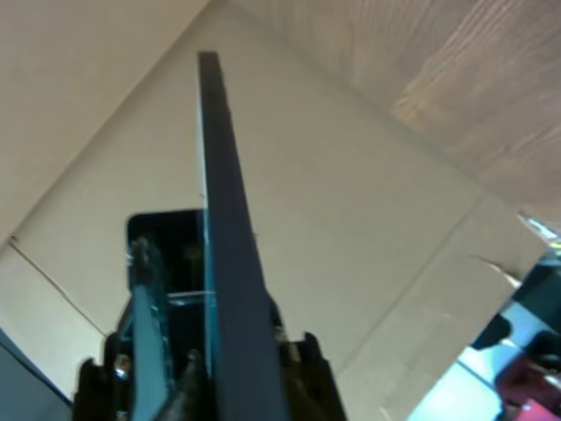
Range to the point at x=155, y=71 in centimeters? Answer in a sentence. Looking through the camera, the point at x=155, y=71 is about 90.6 centimetres away.
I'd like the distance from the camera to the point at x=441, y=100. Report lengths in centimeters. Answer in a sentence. Seen from the camera, the point at x=441, y=100 lies at a depth of 70.7 centimetres.
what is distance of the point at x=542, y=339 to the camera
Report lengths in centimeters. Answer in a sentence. The point at x=542, y=339 sits 330.1 centimetres from the camera.
